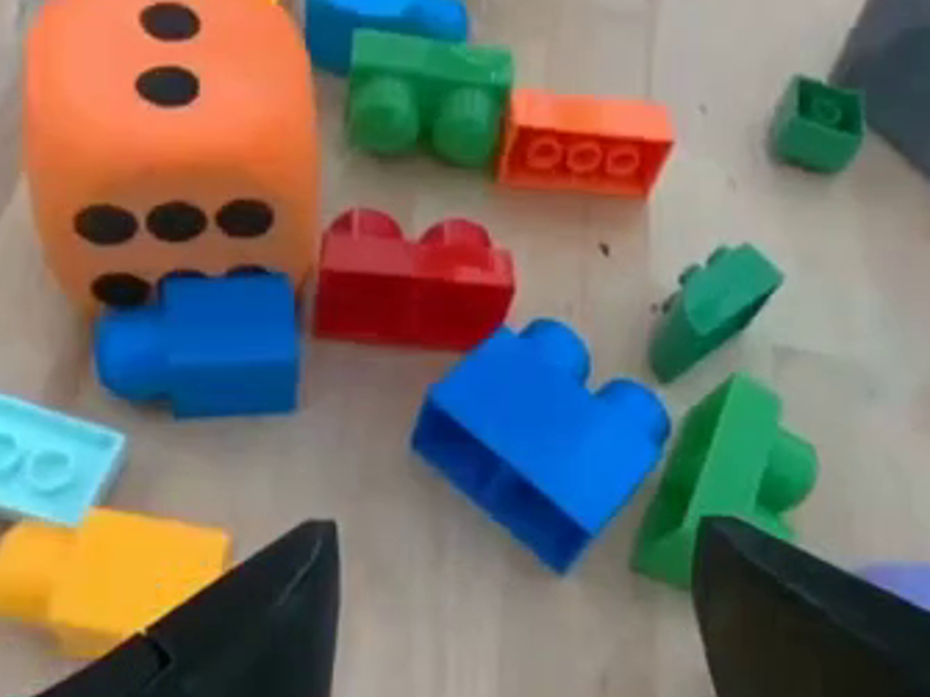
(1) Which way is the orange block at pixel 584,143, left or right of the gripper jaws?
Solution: Right
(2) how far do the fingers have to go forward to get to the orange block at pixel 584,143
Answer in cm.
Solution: 26.2 centimetres
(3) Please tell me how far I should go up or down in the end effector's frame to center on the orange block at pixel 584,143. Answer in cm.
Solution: Up: 2.6 centimetres
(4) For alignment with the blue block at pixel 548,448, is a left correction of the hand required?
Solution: No
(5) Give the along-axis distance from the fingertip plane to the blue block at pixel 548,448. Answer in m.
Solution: 0.145 metres
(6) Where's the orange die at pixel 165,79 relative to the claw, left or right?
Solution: Left
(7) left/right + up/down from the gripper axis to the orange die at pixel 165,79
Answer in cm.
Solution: Left: 8.2 centimetres / up: 5.1 centimetres
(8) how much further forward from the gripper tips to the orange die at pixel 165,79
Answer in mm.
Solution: 163 millimetres
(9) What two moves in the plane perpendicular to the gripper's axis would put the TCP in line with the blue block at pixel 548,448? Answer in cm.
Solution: Right: 2.5 centimetres / down: 5.1 centimetres
